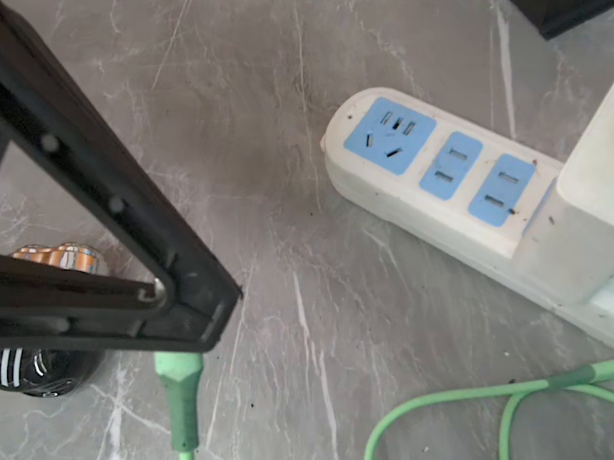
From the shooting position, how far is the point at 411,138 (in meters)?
0.233

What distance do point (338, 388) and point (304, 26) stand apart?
21.8 centimetres

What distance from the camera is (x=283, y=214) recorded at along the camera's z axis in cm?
26.0

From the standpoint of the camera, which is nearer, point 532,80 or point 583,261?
point 583,261

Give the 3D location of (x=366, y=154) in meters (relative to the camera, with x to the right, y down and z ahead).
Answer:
(0.028, -0.033, 0.233)

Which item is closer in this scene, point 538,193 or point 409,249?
point 538,193

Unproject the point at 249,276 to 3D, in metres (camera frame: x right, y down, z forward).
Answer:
(-0.031, 0.023, 0.247)

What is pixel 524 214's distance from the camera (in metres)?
0.206

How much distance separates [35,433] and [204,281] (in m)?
0.192

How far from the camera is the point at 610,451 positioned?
0.187 metres

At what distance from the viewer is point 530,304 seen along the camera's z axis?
0.218 metres

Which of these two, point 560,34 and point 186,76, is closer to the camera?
point 560,34

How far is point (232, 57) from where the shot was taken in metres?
0.320

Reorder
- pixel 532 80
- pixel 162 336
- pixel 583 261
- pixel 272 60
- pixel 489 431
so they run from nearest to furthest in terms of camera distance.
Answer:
pixel 162 336 < pixel 583 261 < pixel 489 431 < pixel 532 80 < pixel 272 60

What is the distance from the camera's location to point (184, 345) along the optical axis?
4.04 inches

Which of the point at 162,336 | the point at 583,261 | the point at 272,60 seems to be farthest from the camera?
the point at 272,60

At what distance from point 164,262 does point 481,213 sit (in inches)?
6.03

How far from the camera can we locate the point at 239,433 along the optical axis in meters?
0.214

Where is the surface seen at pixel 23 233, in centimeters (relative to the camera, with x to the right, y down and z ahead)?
(-17.2, 0.3, 28.6)

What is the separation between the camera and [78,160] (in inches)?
3.45

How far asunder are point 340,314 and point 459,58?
0.159 m

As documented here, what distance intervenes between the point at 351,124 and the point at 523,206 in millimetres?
87

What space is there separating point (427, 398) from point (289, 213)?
11.2 centimetres
